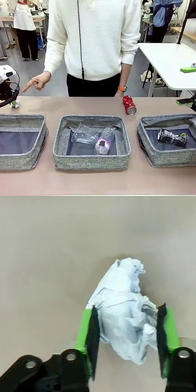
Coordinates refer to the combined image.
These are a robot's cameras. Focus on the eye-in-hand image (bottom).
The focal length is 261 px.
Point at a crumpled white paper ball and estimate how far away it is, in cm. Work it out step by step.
Pixel: (123, 309)
Endpoints: (109, 269), (139, 364)
Apparent span = √((139 - 109)² + (364 - 269)²) = 100 px
Real span ≈ 6.1 cm
Depth = focal length · real span / apparent span = 261 · 6.1 / 100 = 15.9 cm
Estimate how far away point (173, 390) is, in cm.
8.2
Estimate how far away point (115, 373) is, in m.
0.181
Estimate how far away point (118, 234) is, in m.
0.170
